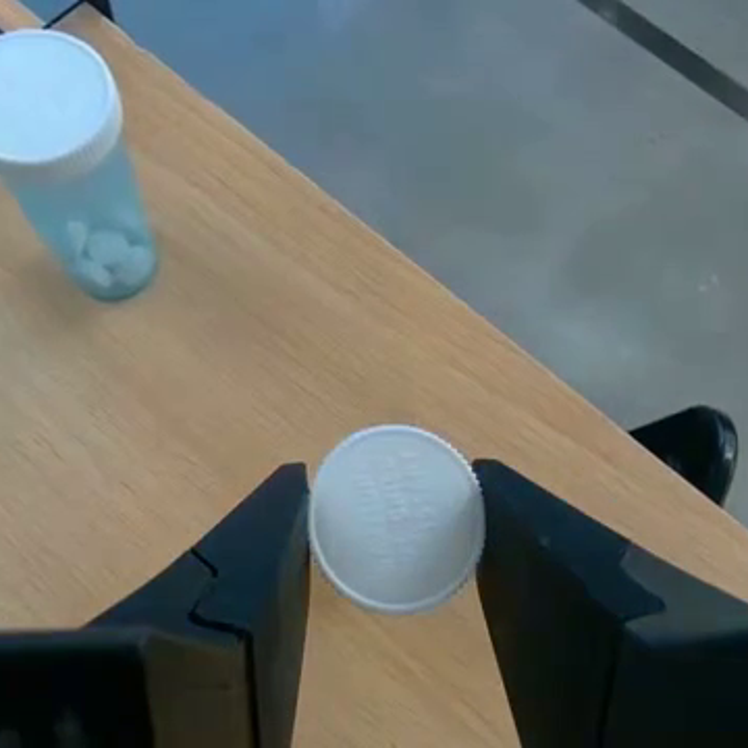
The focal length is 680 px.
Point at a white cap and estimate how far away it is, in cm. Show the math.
Location: (393, 497)
Endpoints: (395, 426), (395, 611)
Span in the image = 611 − 426 = 185 px
True span ≈ 2.6 cm
Depth = focal length × true span / span in the image = 680 × 2.6 / 185 = 9.6 cm
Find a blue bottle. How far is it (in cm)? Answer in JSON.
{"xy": [34, 94], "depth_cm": 10.8}
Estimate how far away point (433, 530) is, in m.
0.094
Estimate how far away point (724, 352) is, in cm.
130.4
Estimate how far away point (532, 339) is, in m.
1.271
